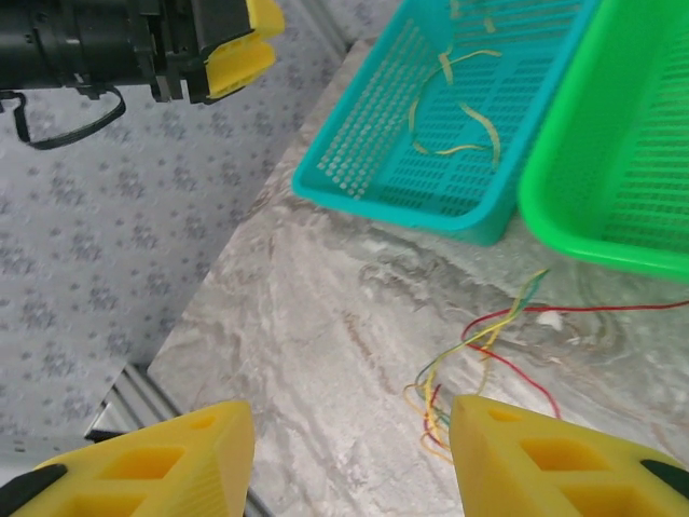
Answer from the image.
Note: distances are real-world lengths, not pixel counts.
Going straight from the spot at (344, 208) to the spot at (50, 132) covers 43.9 cm.
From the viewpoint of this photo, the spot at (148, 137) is 65.7 cm away.
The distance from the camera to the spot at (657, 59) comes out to 41.9 cm.
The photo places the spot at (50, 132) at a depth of 56.8 cm.
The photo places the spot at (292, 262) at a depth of 60.0 cm.
